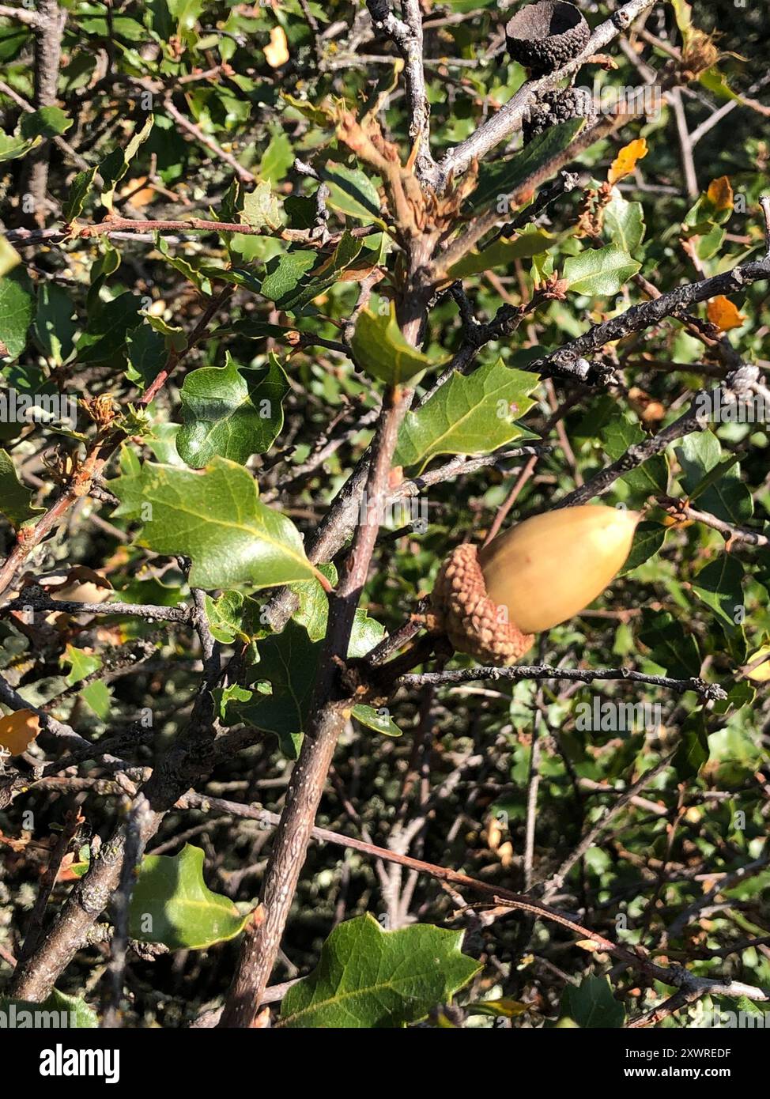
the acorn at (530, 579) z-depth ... 19.2 cm
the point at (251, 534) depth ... 19.8 cm
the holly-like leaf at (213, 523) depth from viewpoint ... 19.6 cm
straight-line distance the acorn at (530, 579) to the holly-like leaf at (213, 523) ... 4.1 cm
